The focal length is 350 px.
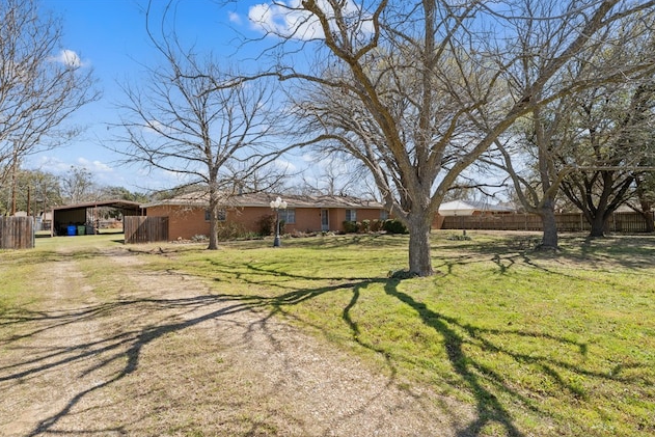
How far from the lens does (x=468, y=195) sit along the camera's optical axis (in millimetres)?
24936

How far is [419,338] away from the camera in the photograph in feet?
14.3

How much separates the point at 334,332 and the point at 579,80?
4845 mm

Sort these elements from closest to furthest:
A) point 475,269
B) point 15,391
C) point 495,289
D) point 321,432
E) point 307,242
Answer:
point 321,432 → point 15,391 → point 495,289 → point 475,269 → point 307,242

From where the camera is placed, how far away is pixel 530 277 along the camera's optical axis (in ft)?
23.9

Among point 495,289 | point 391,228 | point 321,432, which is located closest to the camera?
point 321,432

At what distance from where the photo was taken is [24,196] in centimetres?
3880

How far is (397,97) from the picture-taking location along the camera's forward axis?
917 centimetres

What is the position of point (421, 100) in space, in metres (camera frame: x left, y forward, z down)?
(-2.28, 8.53, -2.85)

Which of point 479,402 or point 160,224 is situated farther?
point 160,224

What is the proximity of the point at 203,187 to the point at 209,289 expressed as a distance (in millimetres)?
7991

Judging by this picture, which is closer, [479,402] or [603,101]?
[479,402]

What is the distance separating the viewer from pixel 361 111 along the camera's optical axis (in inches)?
328

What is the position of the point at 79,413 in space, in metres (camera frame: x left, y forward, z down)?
(2.00, 2.87, 1.57)

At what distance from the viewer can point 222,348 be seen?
4.18 meters

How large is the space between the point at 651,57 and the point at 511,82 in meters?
4.16

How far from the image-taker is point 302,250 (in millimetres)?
14407

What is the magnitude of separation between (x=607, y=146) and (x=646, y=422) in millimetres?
11896

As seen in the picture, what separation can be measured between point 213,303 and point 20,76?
362 inches

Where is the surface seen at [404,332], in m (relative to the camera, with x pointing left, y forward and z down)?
(-0.98, 4.55, 1.46)

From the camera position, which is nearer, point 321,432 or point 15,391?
point 321,432

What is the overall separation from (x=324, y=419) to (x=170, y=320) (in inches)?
135

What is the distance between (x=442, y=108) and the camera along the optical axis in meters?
8.35
